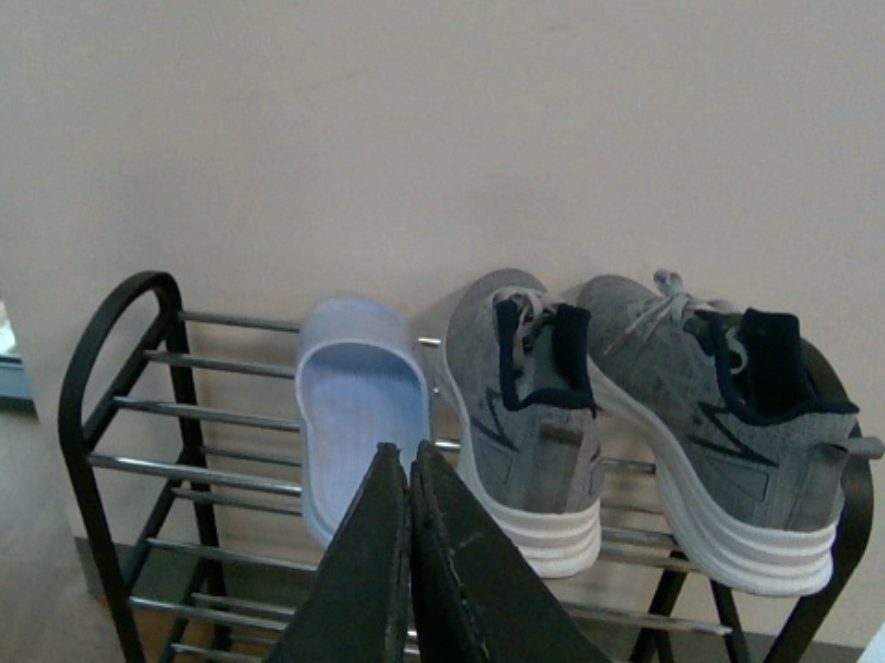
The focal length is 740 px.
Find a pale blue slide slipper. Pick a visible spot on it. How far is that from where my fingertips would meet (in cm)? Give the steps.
Where the fingertips would meet: at (406, 464), depth ≈ 10.0 cm
Pale blue slide slipper: at (360, 419), depth ≈ 48.9 cm
Ahead = object depth − fingertip depth = 48.9 − 10.0 = 38.9 cm
Right of the fingertips ≈ 0.0 cm
Down from the fingertips ≈ 5.7 cm
Straight-line distance = √(ahead² + right² + down²) = √(38.9² + 0.0² + 5.7²) = 39.3 cm
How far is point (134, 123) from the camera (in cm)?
57.9
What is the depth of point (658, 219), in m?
0.556
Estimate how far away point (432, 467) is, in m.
0.091
